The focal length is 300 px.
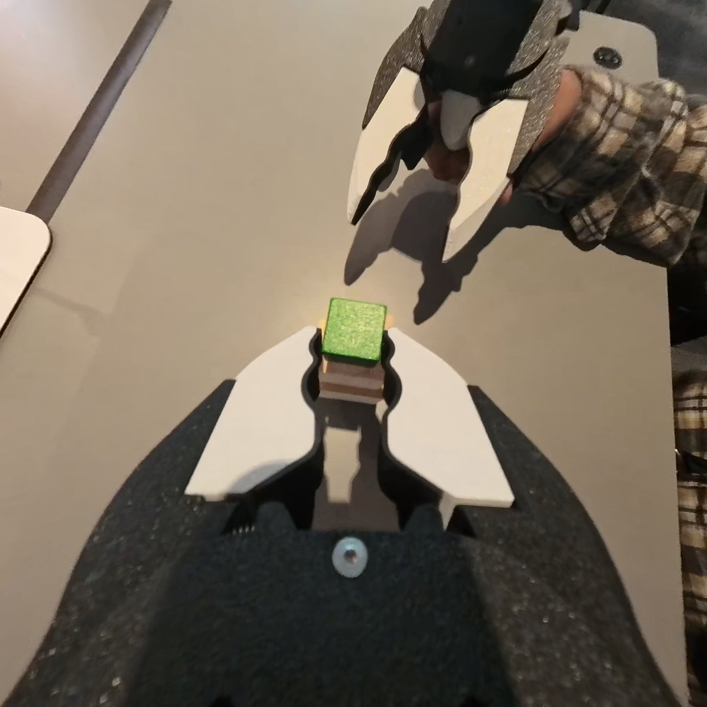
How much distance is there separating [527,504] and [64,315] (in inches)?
13.47

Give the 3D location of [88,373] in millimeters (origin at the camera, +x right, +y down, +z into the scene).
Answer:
(-214, 16, 239)

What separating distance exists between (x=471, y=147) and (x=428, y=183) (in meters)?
0.14

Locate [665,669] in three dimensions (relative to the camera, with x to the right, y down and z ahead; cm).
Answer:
(22.3, 22.6, 21.2)

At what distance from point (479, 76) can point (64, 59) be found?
1.414ft

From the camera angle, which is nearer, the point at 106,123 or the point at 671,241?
the point at 671,241

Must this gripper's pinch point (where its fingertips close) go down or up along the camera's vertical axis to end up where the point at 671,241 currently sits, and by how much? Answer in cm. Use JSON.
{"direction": "up", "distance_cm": 9.3}

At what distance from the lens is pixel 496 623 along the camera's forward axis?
43 mm

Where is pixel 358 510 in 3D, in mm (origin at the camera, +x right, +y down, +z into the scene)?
(4, 120, 227)

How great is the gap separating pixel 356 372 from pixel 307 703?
0.372 ft

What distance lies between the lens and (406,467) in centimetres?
6.8

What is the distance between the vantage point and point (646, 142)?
0.749 ft

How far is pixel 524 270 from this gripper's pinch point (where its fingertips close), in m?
0.23

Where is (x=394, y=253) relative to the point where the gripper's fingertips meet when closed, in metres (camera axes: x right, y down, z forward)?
(0.039, -0.085, 0.138)

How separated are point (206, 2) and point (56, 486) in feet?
1.72

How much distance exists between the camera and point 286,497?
0.07m

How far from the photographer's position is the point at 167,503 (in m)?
0.06

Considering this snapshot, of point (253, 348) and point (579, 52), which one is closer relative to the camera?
point (253, 348)

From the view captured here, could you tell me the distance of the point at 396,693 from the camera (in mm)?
37

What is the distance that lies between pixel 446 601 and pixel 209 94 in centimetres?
44.4

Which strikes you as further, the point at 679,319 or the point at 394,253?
the point at 679,319

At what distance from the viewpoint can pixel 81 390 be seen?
236 millimetres

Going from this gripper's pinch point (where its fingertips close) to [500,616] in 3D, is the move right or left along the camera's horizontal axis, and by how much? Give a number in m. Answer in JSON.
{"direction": "right", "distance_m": 0.022}

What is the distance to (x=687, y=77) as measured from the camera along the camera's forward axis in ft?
4.64

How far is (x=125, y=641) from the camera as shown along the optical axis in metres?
0.04
